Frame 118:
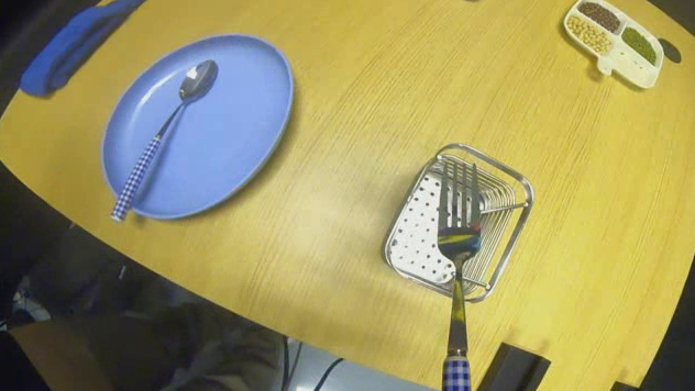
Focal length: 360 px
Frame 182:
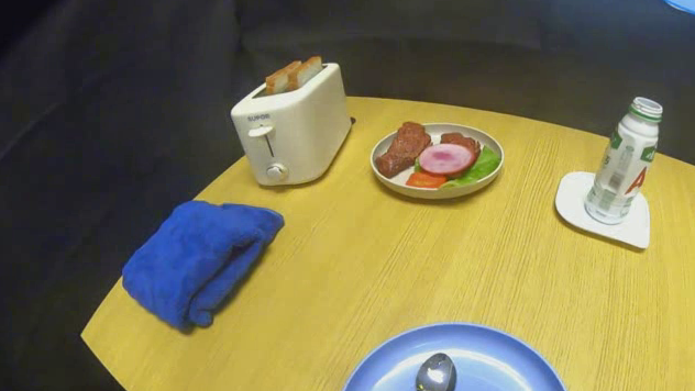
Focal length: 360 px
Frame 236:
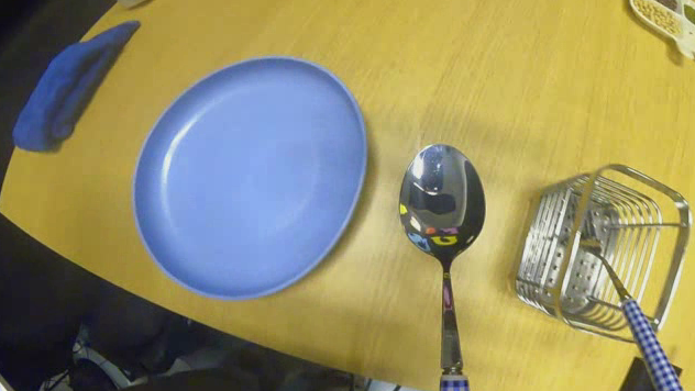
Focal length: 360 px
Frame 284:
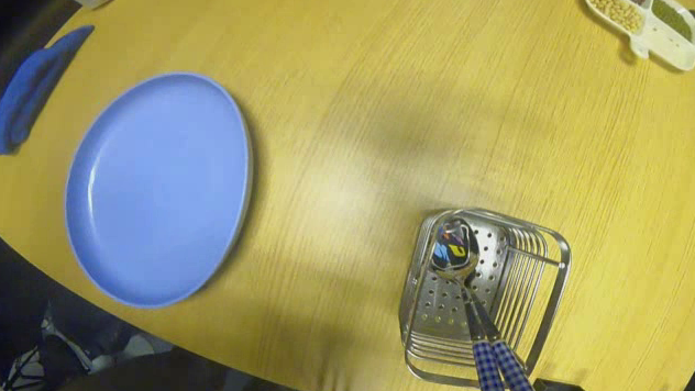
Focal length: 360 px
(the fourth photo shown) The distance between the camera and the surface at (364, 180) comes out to 0.268 metres.
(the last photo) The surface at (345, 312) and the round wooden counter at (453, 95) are 0.209 metres apart.
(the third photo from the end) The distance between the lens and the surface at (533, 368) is 0.232 metres.
